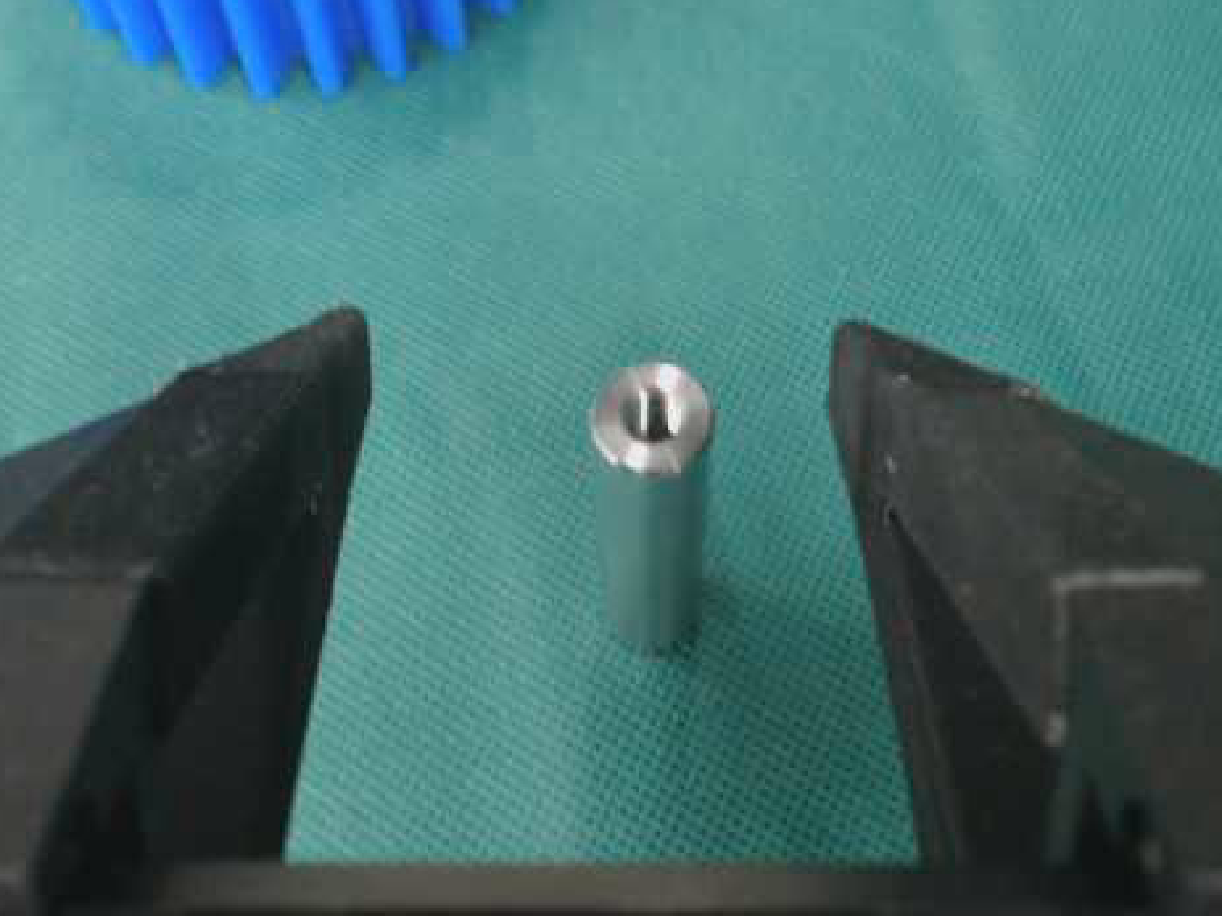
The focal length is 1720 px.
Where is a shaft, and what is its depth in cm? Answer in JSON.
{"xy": [647, 508], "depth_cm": 16.6}
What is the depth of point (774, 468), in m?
0.210
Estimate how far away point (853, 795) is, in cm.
18.9
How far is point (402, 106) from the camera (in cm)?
24.1
